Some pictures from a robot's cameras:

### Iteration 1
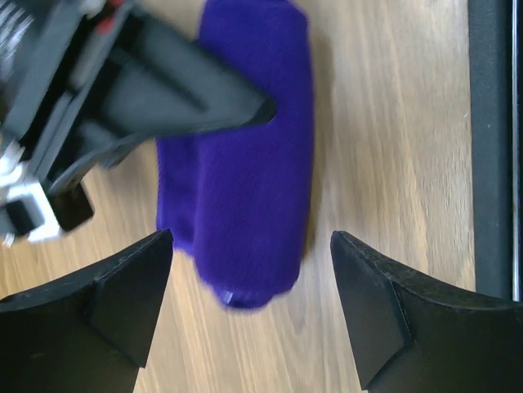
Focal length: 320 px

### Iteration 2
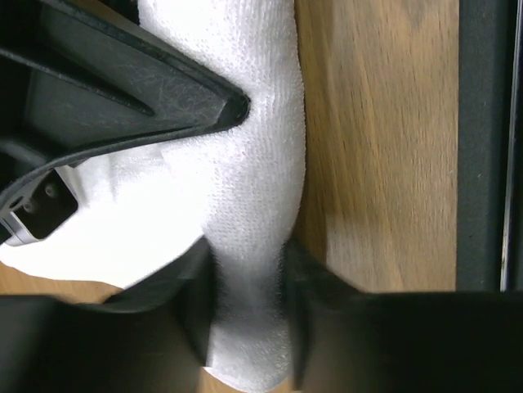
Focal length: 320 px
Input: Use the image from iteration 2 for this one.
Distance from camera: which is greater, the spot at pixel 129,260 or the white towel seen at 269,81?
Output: the spot at pixel 129,260
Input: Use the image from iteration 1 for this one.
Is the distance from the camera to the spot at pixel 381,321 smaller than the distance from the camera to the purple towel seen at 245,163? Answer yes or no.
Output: yes
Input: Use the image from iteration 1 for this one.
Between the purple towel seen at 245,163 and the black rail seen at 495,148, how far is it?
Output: roughly 0.128 m
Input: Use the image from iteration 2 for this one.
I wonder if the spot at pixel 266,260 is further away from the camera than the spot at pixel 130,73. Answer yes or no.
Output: yes
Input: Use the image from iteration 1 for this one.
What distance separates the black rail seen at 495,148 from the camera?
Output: roughly 0.161 m
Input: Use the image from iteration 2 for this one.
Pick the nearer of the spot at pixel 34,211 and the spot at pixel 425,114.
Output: the spot at pixel 425,114
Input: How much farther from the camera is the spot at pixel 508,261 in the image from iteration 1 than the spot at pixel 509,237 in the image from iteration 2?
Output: 0.030 m
